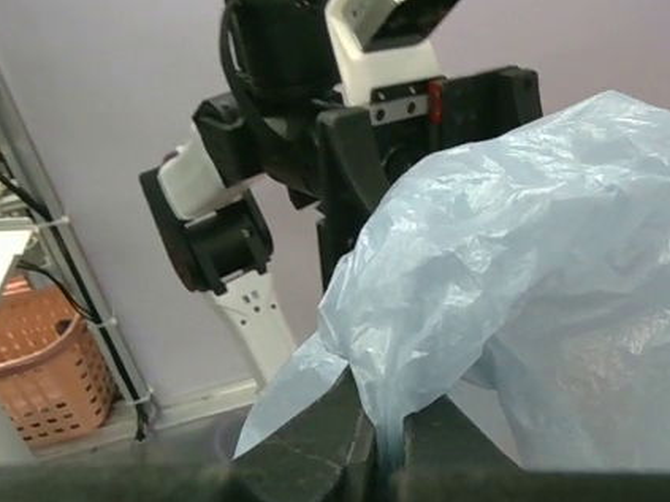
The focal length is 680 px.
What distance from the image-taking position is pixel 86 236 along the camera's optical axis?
0.909m

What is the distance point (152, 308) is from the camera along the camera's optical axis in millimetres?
973

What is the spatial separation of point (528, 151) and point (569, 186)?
0.043 feet

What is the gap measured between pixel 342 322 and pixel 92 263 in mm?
886

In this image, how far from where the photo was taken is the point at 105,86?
82.1cm

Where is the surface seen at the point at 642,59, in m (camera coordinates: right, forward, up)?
(0.421, 0.887, 0.263)

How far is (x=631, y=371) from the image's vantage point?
0.366 feet

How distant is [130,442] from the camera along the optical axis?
3.323 feet

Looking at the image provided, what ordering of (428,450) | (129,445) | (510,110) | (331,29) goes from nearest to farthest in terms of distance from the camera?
1. (428,450)
2. (331,29)
3. (510,110)
4. (129,445)

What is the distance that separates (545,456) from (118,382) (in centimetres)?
97.7

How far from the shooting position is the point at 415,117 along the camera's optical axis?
340 mm

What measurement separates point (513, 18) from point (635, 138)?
2.616 feet

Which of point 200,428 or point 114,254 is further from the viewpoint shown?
point 200,428

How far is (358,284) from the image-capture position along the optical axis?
9.9 centimetres

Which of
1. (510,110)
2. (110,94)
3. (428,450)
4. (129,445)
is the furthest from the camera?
(129,445)

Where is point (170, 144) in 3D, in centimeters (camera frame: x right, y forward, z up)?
(-19.7, 86.5, 12.9)

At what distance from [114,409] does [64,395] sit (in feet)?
0.300

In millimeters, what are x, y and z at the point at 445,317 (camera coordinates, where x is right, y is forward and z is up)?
(15, 90, -9)

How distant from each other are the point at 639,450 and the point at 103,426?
1.029 m

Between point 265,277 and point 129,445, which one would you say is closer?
point 265,277

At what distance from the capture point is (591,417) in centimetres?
11.2

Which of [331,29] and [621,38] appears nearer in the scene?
[331,29]

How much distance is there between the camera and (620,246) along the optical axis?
0.107 meters
